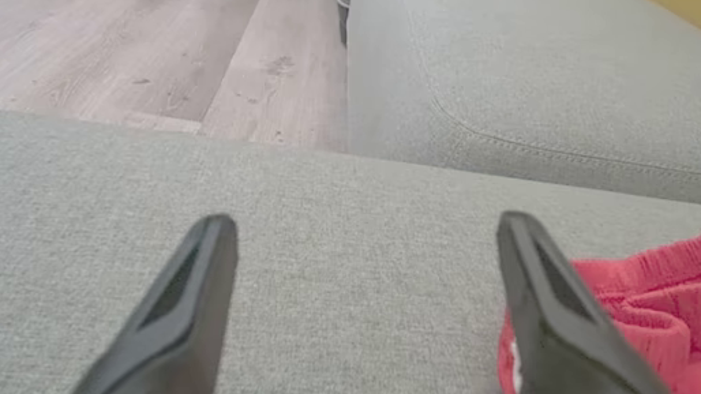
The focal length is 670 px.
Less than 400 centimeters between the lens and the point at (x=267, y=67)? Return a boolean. true
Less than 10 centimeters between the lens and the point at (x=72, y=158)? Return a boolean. false
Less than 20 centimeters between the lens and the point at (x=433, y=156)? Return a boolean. false
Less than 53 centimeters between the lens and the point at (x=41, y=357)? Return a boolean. true
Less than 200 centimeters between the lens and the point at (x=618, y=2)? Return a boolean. true
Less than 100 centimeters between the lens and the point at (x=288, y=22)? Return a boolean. false
